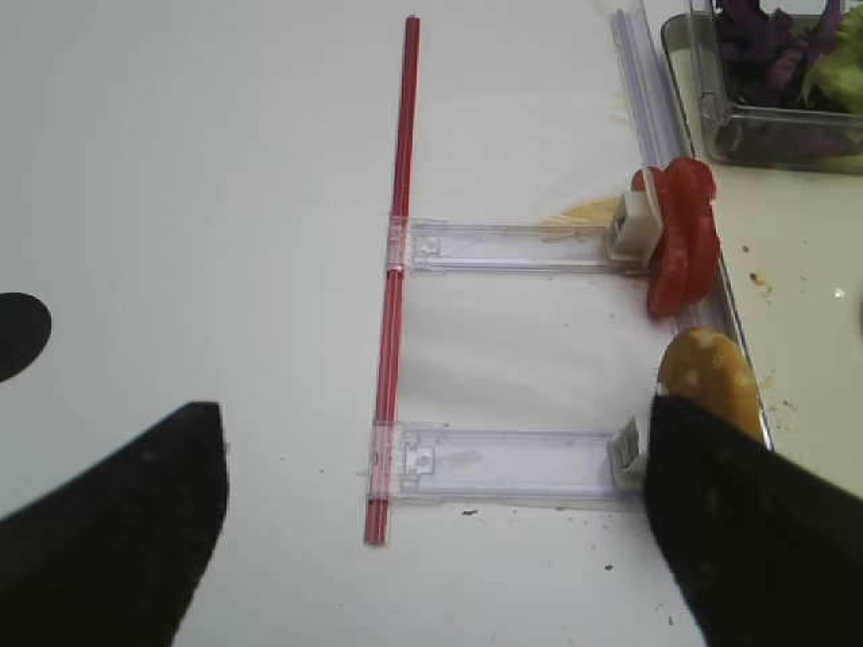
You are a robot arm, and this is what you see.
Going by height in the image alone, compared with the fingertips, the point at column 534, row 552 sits lower.
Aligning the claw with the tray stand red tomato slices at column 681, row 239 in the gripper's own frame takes 14 centimeters right and 3 centimeters down.
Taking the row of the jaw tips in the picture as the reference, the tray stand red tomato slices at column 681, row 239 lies above it.
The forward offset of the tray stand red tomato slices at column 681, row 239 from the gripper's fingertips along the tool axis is 24 centimeters.
